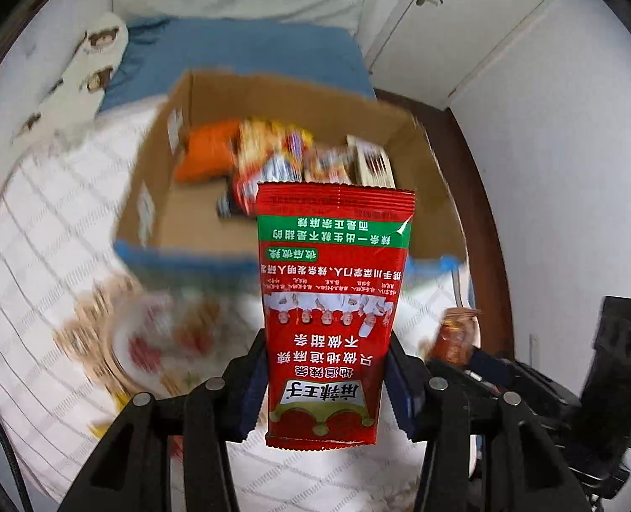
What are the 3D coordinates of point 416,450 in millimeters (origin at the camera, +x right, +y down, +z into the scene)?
(148, 288, 283)

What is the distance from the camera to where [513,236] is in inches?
55.45

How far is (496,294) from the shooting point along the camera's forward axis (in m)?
1.470

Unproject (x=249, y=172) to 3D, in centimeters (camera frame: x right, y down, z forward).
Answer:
(-7.9, -10.0, 29.1)

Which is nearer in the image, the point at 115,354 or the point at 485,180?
the point at 115,354

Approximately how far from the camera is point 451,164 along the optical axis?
167.9cm

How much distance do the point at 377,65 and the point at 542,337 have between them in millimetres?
2197

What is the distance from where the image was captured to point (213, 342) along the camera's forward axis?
0.257 m

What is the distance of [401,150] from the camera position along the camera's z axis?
1.178 ft

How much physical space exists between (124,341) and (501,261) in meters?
2.073

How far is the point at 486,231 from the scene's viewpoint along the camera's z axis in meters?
1.600

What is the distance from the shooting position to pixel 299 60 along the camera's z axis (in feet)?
3.050

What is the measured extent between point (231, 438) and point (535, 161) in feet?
6.315

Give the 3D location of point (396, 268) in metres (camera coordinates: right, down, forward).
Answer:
(0.032, 0.005, 0.099)

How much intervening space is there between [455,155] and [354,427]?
7.068ft

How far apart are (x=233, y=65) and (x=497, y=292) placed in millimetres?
2038

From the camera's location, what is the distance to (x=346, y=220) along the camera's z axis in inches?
3.83

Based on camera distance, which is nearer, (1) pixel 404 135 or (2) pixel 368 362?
(2) pixel 368 362

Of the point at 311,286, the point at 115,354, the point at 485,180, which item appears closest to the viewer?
the point at 311,286

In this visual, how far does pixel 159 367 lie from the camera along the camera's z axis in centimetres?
23.2

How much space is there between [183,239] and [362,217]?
253mm

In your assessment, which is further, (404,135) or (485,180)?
(485,180)

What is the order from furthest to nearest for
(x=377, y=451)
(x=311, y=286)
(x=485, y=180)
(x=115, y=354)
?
(x=485, y=180)
(x=377, y=451)
(x=115, y=354)
(x=311, y=286)
